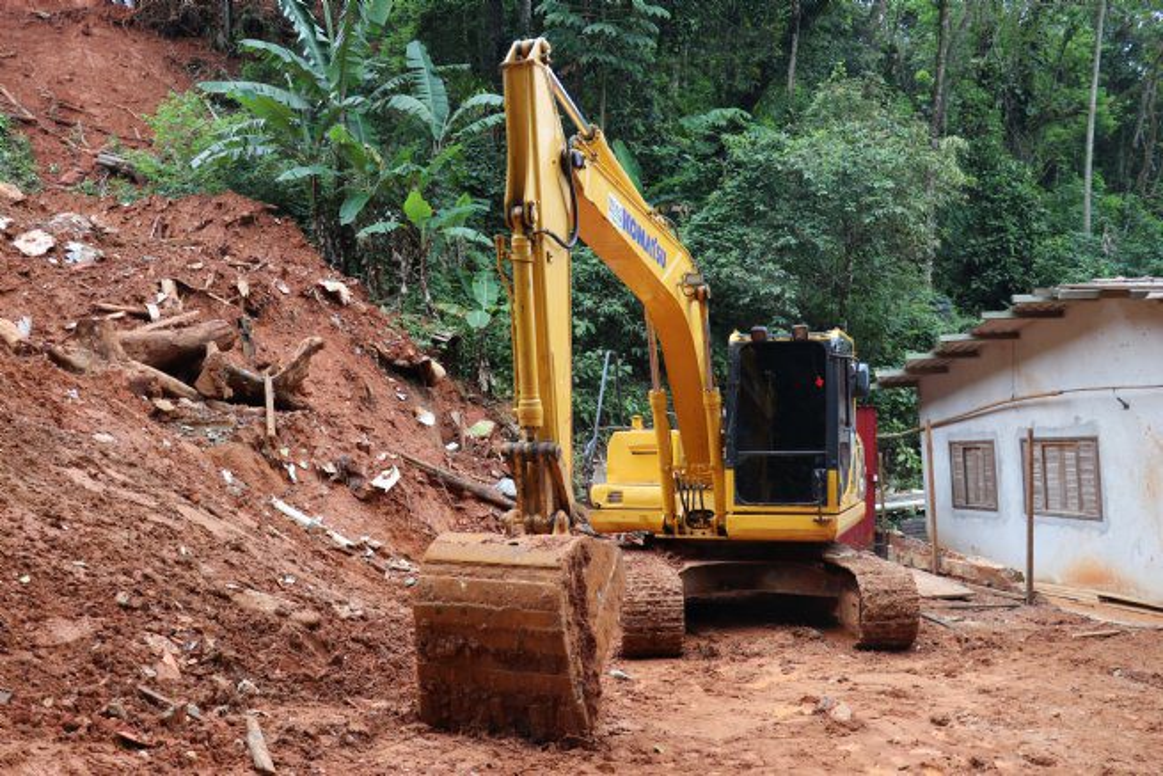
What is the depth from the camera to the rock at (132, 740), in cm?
374.0
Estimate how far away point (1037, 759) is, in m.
4.795
